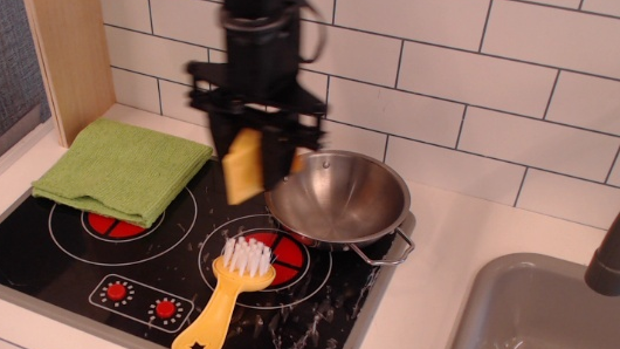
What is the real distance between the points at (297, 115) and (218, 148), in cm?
6.1
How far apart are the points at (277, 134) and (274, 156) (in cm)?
1.7
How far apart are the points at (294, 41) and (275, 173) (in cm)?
8.1
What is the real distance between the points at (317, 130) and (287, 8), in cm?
7.2
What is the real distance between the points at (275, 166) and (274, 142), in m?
0.02
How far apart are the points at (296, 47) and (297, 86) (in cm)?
2.4
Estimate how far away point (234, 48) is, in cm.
41.6
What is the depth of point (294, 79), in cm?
44.2
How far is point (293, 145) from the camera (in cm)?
44.9
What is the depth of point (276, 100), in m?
0.42
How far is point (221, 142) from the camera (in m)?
0.46
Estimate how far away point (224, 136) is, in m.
0.46
